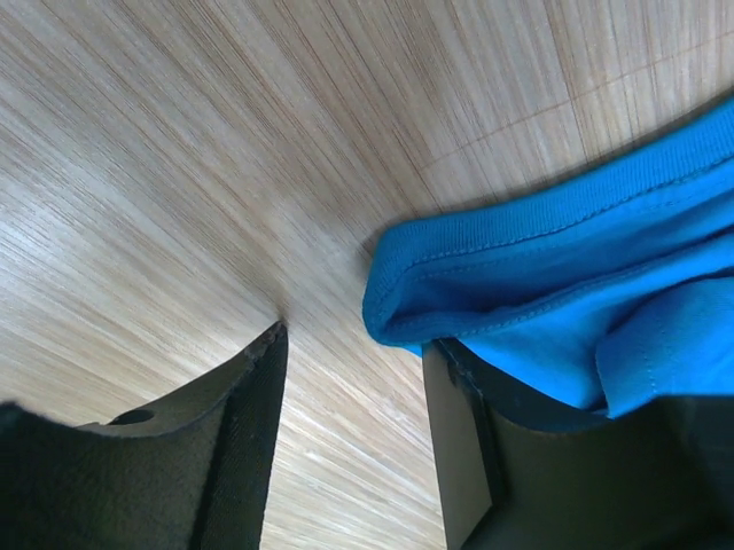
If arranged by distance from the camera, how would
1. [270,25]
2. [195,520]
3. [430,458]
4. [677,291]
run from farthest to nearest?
[430,458] > [677,291] > [270,25] > [195,520]

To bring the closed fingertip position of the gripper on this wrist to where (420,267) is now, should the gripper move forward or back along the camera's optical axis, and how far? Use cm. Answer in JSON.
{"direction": "back", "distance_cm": 2.2}

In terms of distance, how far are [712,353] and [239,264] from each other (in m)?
0.143

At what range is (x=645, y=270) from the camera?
5.27 inches

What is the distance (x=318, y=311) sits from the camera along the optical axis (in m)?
0.145

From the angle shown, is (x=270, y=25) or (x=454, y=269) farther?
(x=454, y=269)

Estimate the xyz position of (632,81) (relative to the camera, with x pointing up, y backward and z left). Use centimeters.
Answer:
(4.5, -10.2, -6.0)

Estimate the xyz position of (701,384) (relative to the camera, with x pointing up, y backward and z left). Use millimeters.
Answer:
(-33, -136, -102)

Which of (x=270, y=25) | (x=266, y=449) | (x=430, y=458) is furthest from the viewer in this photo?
(x=430, y=458)

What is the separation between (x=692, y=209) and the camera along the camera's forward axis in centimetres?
12.3

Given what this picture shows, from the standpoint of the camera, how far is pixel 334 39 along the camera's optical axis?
3.54 inches

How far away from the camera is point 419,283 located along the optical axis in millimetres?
131

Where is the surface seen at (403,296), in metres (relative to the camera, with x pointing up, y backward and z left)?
(-0.005, -0.132, -0.010)

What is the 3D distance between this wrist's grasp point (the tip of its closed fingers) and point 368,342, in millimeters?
11

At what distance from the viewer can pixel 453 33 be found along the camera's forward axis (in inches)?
3.59

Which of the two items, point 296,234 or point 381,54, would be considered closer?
point 381,54

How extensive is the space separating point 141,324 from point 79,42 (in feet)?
0.275

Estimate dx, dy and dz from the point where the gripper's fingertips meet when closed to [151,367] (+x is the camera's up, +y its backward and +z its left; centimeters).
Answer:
(-1.3, -0.8, 7.3)

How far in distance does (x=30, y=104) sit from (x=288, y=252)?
66mm

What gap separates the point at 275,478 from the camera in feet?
0.760

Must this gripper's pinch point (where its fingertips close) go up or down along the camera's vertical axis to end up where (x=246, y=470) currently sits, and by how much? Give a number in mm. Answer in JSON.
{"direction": "down", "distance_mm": 21}

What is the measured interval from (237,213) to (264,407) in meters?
0.049

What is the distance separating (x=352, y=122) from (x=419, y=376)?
0.357 ft

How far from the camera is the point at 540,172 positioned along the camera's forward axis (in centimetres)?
11.7

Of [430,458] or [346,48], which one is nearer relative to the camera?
[346,48]

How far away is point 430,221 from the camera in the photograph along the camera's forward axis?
0.401ft

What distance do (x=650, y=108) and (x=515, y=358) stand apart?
3.26 inches
